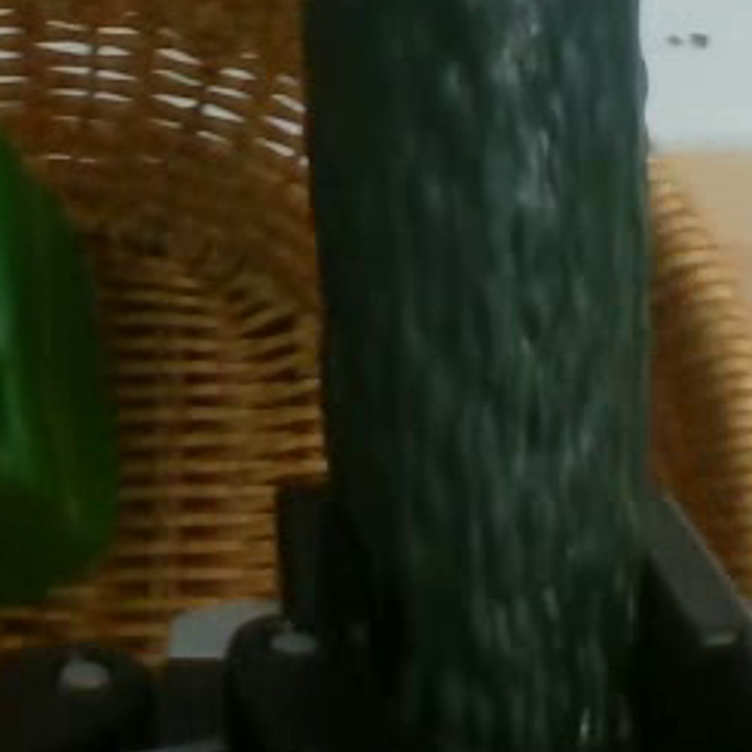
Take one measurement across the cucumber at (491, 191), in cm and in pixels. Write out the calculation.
Actual size ~ 2.7 cm
Opposite edges: (312, 194), (645, 189)
Size in the image = sqrt((645 - 312)**2 + (194 - 189)**2) = 333 px
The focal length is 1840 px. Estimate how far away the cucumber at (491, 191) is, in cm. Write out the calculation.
Distance = focal length * actual size / size in the image = 1840 * 2.7 / 333 = 14.9 cm
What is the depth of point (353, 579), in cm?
15.0
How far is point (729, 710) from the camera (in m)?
0.137
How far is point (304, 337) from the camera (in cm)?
33.6
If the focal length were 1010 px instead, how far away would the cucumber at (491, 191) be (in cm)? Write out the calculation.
Distance = focal length * actual size / size in the image = 1010 * 2.7 / 333 = 8.2 cm
